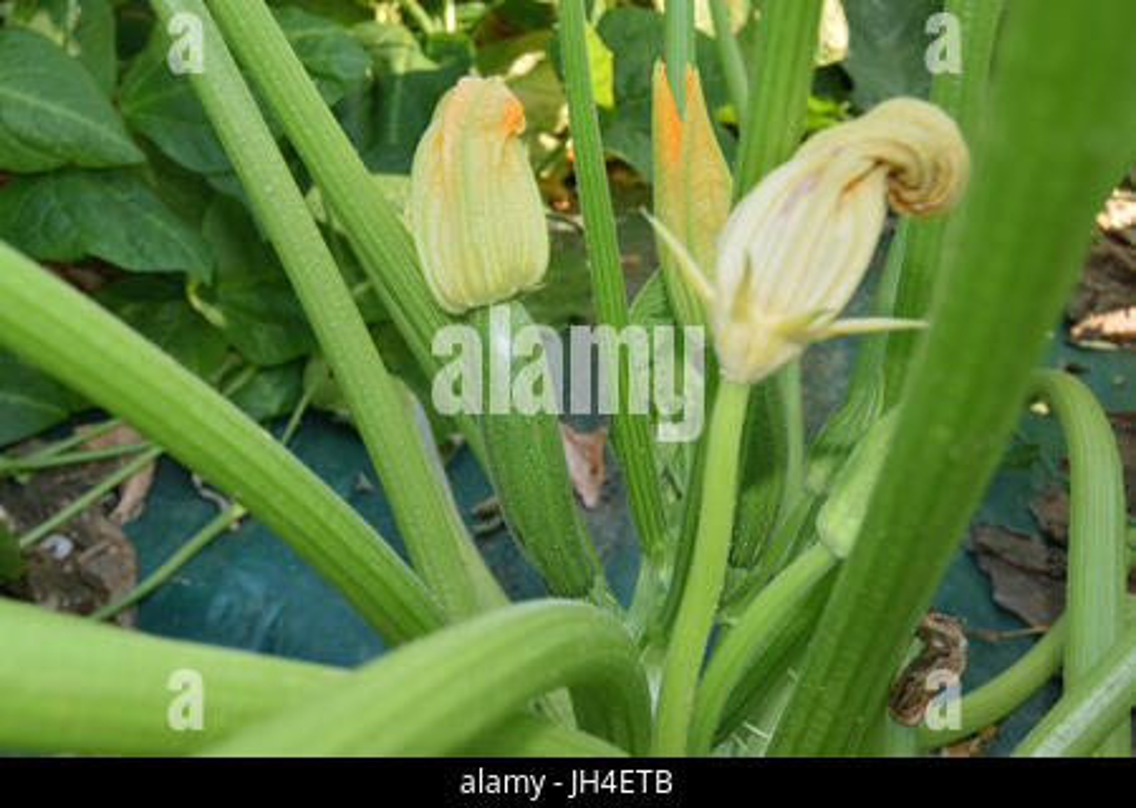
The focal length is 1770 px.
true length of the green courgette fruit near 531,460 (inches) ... 4.2
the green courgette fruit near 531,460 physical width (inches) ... 1.0
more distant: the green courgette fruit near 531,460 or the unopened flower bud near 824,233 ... green courgette fruit
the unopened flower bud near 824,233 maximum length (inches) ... 3.7
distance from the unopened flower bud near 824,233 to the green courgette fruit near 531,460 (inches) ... 6.6
